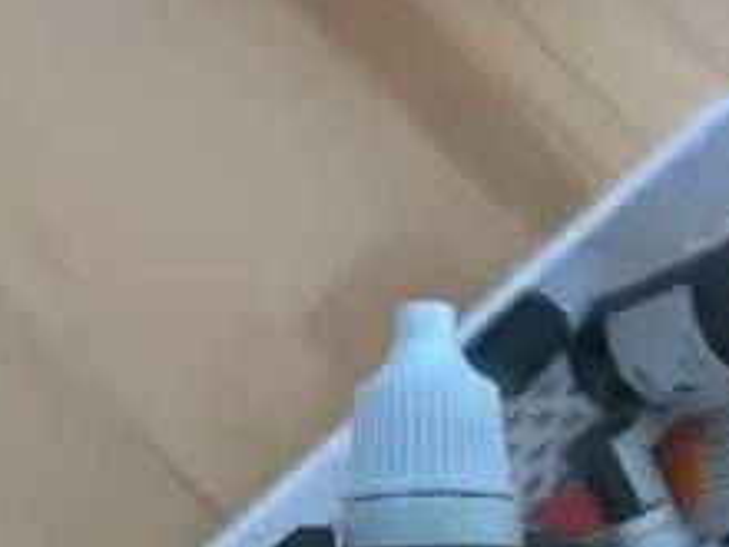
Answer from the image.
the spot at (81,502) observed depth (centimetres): 25.6
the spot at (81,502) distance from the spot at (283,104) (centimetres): 11.9
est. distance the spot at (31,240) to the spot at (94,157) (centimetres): 2.7
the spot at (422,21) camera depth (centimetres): 31.6
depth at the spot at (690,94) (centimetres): 33.8
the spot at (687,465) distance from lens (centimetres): 27.8
